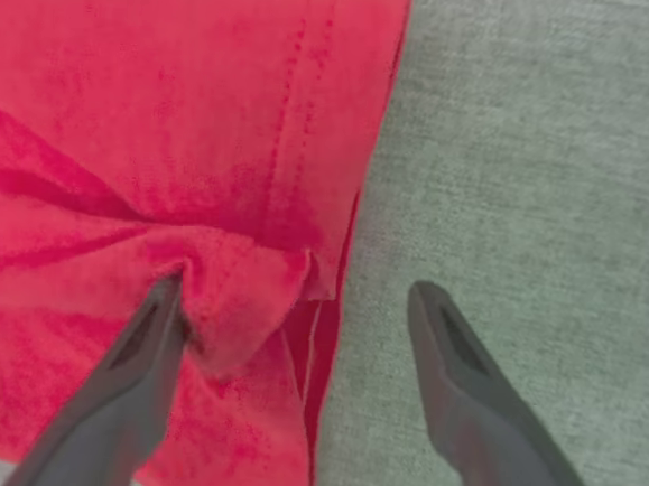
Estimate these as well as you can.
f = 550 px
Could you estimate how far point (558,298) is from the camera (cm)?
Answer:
The depth is 11.9 cm.
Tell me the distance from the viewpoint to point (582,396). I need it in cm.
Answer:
It's 12.3 cm away.
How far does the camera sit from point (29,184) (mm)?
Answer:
Depth: 118 mm.
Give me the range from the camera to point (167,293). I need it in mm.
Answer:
The depth is 101 mm.
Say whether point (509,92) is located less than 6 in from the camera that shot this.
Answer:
yes
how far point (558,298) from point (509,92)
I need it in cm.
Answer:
I'd say 4.4 cm.
